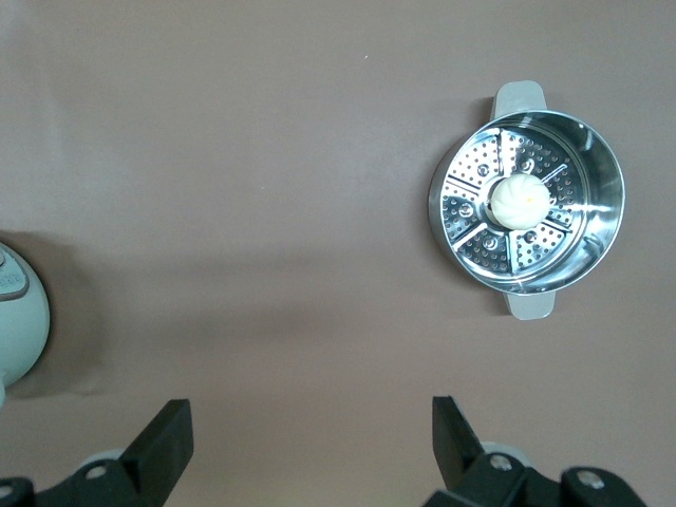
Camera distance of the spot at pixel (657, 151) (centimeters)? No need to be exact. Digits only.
59
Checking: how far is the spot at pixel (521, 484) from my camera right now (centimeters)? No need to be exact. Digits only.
10
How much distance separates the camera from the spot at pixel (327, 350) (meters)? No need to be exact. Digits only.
0.63
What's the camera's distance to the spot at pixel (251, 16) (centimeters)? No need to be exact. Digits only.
57
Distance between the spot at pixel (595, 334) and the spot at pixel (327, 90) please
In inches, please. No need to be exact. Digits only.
22
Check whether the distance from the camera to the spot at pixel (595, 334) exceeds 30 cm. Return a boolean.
True
